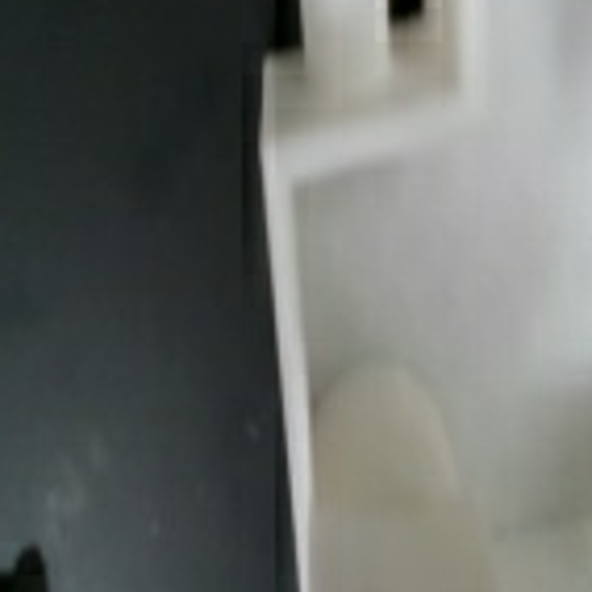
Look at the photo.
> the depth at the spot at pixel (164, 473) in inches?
5.9 inches
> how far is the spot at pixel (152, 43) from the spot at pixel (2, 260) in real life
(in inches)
1.6 inches
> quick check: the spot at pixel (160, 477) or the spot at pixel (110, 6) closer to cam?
the spot at pixel (110, 6)
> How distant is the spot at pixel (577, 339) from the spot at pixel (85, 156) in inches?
4.1 inches
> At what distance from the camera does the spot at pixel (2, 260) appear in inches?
5.3 inches
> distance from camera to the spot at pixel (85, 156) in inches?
5.2 inches
